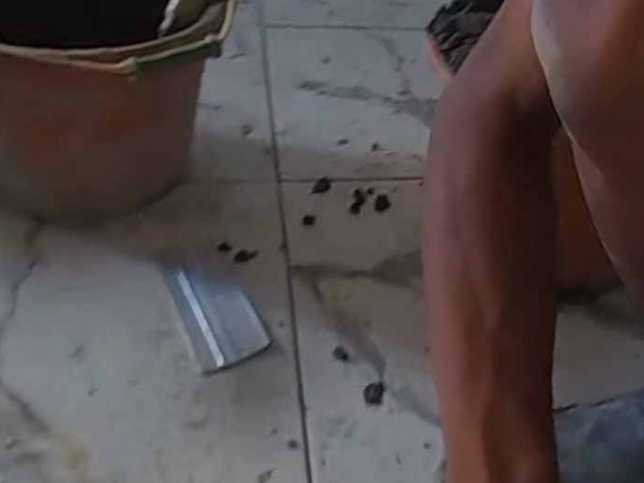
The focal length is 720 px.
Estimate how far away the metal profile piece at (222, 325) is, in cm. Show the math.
Edge pixels: (171, 262), (214, 373)
Physical size ≈ 9.7 cm
Apparent size = √((214 − 171)² + (373 − 262)²) = 119 px
Distance = focal length × physical size / apparent size = 720 × 9.7 / 119 = 58.7 cm
